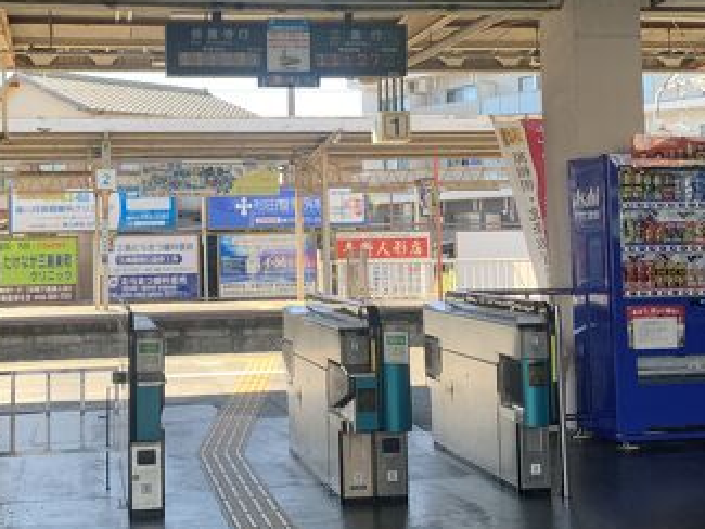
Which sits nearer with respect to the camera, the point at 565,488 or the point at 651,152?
the point at 565,488

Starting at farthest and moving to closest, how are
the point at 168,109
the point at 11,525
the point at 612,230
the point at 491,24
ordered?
1. the point at 168,109
2. the point at 491,24
3. the point at 612,230
4. the point at 11,525

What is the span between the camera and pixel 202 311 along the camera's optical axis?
15604 millimetres

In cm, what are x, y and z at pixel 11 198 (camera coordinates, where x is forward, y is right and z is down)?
(1530, -558, -107)

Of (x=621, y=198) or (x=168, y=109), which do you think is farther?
(x=168, y=109)

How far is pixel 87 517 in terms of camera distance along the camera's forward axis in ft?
17.5

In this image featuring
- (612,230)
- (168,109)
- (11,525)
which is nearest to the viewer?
(11,525)

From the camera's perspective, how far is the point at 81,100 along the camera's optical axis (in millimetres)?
21991

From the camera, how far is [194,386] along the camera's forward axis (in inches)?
393

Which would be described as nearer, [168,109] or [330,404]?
[330,404]

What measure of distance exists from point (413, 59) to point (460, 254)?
7.92 metres

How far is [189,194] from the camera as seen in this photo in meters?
16.8

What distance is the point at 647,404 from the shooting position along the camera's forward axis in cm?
707

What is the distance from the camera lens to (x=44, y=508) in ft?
18.0

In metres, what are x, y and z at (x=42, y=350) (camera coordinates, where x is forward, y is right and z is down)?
(14.26, -4.67, 1.30)

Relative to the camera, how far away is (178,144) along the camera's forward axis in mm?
14671

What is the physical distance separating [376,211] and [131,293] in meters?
5.26

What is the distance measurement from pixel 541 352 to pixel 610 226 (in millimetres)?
1680

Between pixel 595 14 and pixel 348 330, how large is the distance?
11.2ft

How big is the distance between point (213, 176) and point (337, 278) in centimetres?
304

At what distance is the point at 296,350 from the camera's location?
693cm

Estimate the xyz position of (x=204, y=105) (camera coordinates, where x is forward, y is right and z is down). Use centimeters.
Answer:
(2717, -423, -458)

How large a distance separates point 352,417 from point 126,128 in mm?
9693
